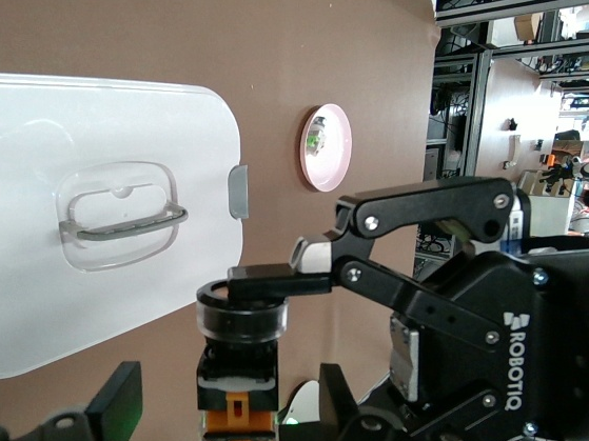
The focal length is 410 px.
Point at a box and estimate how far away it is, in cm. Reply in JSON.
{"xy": [42, 193], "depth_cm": 32.9}
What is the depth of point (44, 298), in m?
0.343
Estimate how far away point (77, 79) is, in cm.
33.6
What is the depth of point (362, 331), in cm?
122.2
